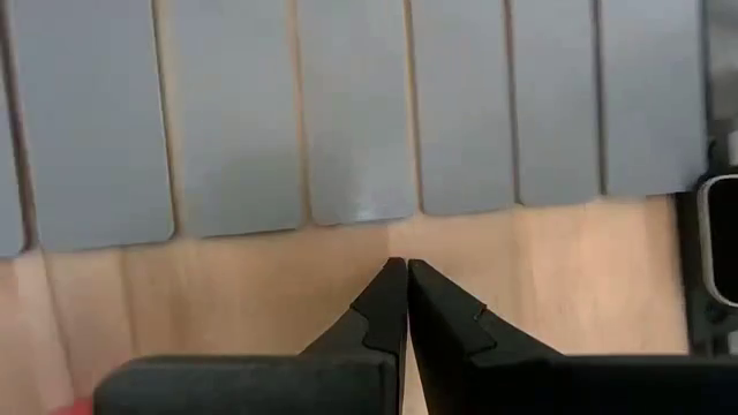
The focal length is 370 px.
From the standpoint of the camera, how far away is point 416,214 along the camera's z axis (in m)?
0.117

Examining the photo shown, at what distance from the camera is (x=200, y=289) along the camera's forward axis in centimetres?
10.6

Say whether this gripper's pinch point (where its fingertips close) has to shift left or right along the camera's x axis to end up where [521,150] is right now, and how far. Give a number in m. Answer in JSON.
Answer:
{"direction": "right", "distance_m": 0.039}

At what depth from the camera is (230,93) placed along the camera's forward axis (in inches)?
4.19

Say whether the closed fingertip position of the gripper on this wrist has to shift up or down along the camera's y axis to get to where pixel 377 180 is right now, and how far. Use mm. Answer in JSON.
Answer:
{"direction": "up", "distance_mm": 28}

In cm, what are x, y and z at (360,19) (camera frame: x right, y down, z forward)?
(-0.4, -5.8, 11.2)

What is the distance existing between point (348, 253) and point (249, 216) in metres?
0.031

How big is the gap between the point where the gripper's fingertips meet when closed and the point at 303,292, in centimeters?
3.1

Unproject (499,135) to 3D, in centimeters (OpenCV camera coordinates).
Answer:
(4.1, -2.4, 12.1)

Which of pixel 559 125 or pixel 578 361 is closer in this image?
pixel 578 361

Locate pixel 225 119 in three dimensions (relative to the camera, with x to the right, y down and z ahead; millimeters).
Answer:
(-42, -26, 106)

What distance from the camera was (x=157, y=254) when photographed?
104 mm

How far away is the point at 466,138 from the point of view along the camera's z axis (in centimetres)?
11.9

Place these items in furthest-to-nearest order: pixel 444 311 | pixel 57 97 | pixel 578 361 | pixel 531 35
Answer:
pixel 531 35
pixel 57 97
pixel 444 311
pixel 578 361

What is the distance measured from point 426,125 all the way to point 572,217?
59mm

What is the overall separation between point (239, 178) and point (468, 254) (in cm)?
7.4

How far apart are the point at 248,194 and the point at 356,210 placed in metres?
0.032

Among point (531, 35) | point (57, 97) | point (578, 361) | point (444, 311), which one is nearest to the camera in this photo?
point (578, 361)

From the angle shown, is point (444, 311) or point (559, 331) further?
point (559, 331)

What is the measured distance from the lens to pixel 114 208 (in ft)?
0.334

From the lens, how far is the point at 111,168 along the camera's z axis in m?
0.101

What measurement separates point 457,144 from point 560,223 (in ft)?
0.147

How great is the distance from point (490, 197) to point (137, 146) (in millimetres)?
106

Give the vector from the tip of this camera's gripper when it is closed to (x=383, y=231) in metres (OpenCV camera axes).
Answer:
(-0.007, -0.013, 0.006)

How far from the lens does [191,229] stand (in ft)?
0.347

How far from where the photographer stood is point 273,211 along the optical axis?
0.109 m
